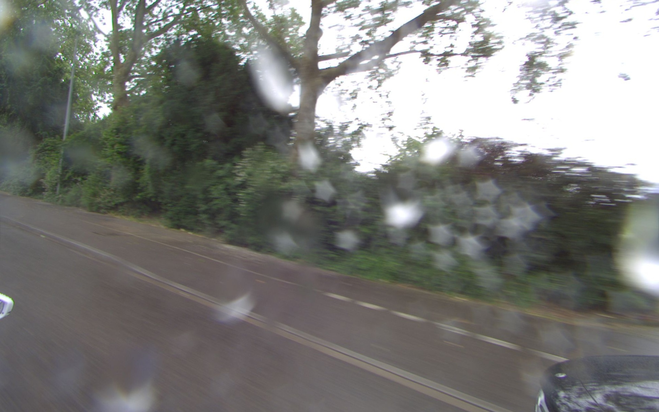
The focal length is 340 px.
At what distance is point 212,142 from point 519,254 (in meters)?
10.7

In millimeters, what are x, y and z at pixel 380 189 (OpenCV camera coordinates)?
(1382, -681, 9443)

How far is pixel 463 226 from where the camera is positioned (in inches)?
334

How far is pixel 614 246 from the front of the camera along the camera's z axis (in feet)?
25.3

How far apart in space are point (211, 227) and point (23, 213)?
7213mm

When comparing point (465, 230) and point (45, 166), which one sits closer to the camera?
point (465, 230)

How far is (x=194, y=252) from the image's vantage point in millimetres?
9107

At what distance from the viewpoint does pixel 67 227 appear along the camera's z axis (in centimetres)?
1077

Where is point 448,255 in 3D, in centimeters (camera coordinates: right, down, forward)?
(296, 98, 858)

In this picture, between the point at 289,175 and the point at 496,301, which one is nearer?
the point at 496,301

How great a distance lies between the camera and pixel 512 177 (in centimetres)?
890

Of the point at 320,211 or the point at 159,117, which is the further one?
the point at 159,117

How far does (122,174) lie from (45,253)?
10344 millimetres

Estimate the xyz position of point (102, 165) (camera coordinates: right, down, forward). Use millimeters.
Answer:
(-12264, -2556, 18144)

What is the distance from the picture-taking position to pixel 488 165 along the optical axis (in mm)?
9403

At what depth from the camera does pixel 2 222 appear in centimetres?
1110

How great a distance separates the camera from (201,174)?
1149 centimetres

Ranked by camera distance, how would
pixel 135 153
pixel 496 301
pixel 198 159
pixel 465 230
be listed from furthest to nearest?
pixel 135 153 > pixel 198 159 > pixel 465 230 > pixel 496 301

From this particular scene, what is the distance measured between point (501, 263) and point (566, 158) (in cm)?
274

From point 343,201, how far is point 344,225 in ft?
2.68

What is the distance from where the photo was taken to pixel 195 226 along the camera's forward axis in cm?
1299

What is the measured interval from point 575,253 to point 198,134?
1160cm

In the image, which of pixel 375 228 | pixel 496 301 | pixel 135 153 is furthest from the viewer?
pixel 135 153
